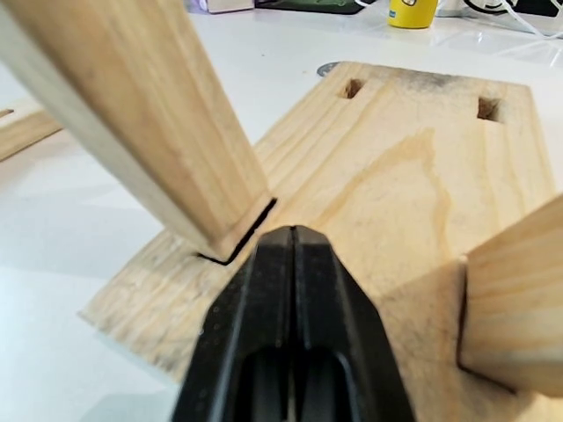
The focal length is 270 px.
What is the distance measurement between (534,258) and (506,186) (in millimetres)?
64

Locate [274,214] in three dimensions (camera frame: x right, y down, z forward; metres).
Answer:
(-0.005, -0.005, 0.114)

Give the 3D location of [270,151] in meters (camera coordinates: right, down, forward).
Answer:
(-0.008, -0.041, 0.145)

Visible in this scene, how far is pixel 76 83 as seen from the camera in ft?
0.22

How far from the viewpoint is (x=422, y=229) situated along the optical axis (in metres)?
0.10

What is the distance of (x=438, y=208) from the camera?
11.0 cm

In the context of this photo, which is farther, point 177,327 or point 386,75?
point 386,75

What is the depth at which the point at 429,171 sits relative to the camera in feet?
0.41

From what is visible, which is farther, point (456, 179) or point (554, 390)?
point (456, 179)

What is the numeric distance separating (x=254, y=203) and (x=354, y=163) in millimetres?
56

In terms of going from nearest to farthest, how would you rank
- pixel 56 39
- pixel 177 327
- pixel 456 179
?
pixel 56 39 → pixel 177 327 → pixel 456 179

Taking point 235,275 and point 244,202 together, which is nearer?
point 235,275

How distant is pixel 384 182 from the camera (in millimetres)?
122

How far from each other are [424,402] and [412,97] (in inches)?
6.57

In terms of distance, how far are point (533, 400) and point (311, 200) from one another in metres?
0.09

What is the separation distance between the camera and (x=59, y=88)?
0.220 feet

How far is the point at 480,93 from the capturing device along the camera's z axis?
0.17 meters

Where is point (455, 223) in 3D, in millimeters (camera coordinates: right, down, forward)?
(67, -1, 104)

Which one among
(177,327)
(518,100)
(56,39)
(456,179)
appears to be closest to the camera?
(56,39)

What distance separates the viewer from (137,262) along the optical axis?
0.342 feet

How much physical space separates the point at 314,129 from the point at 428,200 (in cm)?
7.5

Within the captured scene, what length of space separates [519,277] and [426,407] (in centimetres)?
4.2

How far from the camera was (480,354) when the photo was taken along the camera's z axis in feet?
0.23
